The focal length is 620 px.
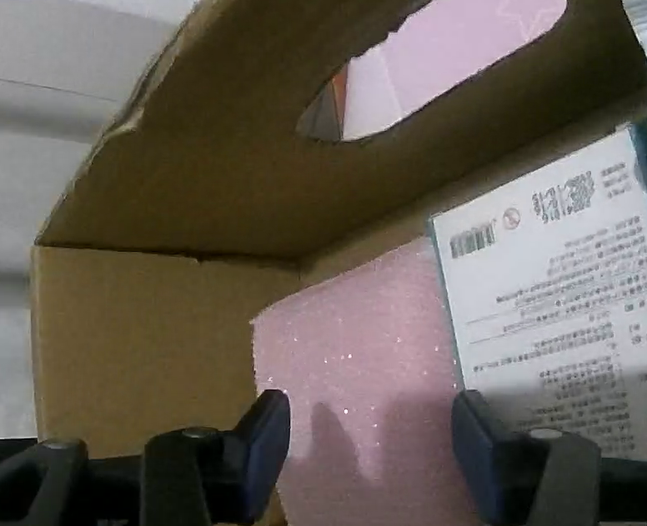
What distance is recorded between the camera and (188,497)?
0.078 meters

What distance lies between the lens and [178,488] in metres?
0.080

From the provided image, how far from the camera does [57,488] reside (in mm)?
76

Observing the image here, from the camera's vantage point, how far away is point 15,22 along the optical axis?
4.283 feet

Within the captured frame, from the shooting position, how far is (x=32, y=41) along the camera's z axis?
135.2 centimetres

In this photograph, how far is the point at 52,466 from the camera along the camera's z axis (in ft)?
0.270
